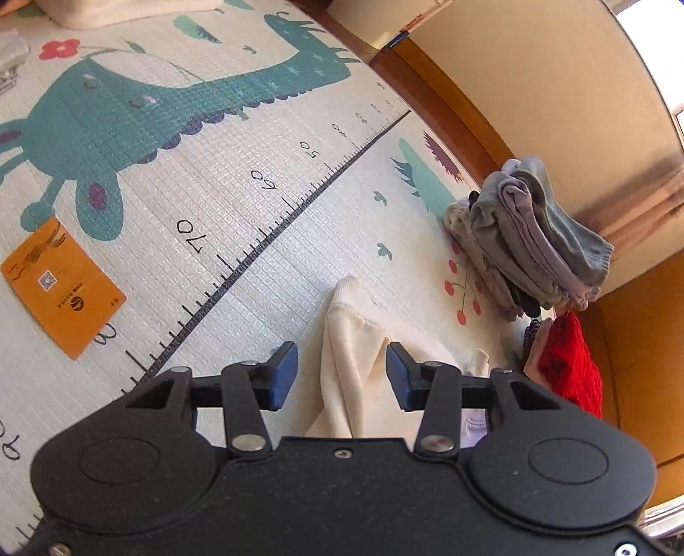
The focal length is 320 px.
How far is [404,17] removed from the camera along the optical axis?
86.1cm

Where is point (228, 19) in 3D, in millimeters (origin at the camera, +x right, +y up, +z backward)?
(-208, 467, -412)

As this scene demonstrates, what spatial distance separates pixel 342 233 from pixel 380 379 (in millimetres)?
157

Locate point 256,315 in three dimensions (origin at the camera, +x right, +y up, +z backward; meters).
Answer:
(-0.066, -0.030, -0.233)

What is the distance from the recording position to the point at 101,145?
193 mm

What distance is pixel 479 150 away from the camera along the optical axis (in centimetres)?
117.9

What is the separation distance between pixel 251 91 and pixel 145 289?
0.984 feet

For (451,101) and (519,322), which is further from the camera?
(451,101)

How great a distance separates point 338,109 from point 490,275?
38.7 centimetres

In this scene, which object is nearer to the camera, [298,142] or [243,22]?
[298,142]

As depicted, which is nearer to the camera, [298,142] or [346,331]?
[346,331]

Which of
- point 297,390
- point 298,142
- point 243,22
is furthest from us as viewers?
point 243,22

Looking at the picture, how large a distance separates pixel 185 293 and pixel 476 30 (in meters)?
1.47

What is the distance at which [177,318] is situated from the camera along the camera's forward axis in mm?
192

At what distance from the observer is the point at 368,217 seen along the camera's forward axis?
1.268 ft

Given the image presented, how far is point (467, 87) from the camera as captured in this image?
1161 millimetres

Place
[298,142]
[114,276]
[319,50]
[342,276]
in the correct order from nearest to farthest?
[114,276] → [342,276] → [298,142] → [319,50]

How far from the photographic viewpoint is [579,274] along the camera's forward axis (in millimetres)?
417

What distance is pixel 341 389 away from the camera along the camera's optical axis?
219 millimetres

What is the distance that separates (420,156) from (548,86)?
100.5cm

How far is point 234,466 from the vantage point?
2.03 inches

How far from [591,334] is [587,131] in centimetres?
105.3

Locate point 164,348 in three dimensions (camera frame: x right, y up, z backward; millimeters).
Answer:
(-115, -47, -178)
